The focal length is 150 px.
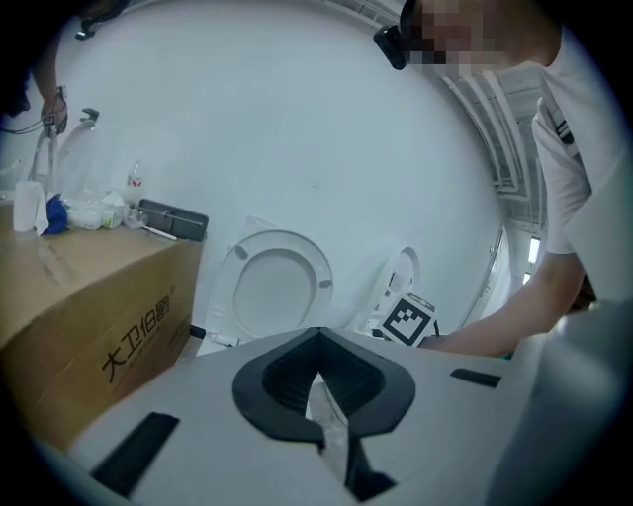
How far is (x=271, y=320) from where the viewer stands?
0.447m

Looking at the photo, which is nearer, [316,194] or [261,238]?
[261,238]

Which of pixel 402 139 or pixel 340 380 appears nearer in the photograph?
pixel 340 380

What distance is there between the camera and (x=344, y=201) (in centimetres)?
73.6

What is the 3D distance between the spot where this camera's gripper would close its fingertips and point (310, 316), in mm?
392

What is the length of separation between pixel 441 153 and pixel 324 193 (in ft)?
3.570

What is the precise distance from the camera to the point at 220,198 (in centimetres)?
57.7

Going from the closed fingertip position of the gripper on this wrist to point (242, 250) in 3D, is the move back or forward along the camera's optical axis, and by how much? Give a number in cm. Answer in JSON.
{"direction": "forward", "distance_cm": 27.8}

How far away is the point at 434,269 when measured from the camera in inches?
42.41

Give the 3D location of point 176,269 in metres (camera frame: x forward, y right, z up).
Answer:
(0.417, -0.497, -0.054)

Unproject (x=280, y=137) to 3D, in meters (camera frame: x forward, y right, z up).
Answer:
(0.582, -0.166, 0.541)

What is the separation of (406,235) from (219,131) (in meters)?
1.197

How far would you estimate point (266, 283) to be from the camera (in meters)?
0.431

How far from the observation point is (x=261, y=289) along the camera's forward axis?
1.406 ft

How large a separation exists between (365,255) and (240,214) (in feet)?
2.261

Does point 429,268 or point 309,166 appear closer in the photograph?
point 309,166

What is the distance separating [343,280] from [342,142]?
2.455 ft

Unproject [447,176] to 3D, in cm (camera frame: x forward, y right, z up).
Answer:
(90.7, 107.4, 63.8)

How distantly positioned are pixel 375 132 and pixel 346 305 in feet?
3.458

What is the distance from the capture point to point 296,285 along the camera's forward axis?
45.6 centimetres

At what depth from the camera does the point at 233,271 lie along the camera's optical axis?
38.7 cm

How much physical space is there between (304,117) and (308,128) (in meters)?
0.071

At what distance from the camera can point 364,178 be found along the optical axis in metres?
0.735

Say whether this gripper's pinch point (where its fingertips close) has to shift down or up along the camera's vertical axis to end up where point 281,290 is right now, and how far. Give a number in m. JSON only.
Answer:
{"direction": "down", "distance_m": 0.057}

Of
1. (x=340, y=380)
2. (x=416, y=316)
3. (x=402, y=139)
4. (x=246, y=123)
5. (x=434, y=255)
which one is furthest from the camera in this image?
(x=434, y=255)

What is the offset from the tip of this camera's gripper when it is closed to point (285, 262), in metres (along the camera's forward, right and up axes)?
(0.328, -0.099, 0.029)

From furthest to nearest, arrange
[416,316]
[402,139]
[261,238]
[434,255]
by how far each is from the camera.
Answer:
[434,255] → [402,139] → [261,238] → [416,316]
